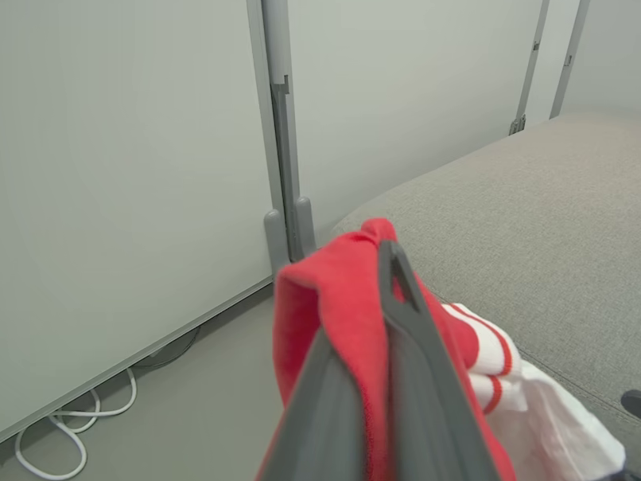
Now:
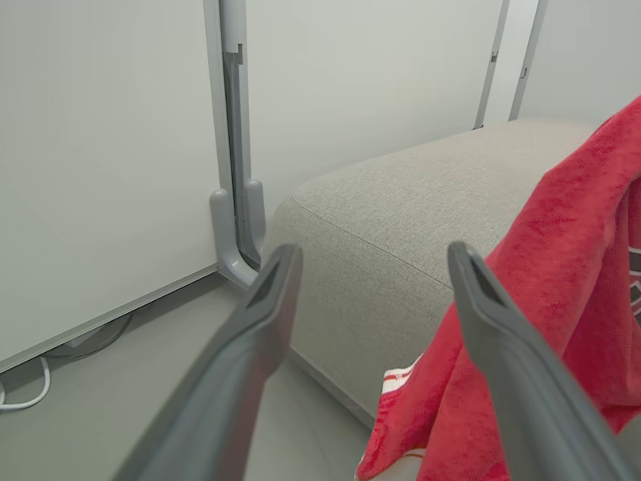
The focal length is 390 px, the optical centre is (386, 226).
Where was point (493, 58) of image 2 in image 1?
[535, 46]
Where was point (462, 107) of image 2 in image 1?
[502, 99]
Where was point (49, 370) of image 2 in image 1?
[135, 379]
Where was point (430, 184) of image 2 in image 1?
[473, 215]
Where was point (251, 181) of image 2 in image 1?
[300, 198]
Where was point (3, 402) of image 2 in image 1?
[99, 409]
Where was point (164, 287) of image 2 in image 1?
[227, 300]
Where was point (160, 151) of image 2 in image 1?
[219, 184]
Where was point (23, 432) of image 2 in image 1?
[119, 436]
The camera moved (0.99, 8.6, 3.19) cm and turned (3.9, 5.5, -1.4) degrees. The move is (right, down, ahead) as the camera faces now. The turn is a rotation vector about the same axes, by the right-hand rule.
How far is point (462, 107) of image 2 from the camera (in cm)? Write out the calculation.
Same point in image 1: (502, 99)
Lens distortion: small
Corrected for the turn = (502, 99) rotated by (-3.9, -5.5, 1.4) degrees = (463, 133)
Disparity in y = 133 - 107 = 26 px
Pixels from centre = 133 - 226 = -93 px
Depth = (focal length * move down - pixels from centre * move ahead) / disparity = (390 * 8.6 - (-93) * 3.19) / 26 = (3354 - (-296.67)) / 26 = 3650.67 / 26 = 140.4 cm
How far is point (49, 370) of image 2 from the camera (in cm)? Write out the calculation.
Same point in image 1: (135, 379)
Lens distortion: too large to triangulate
Depth ~ 64.2 cm
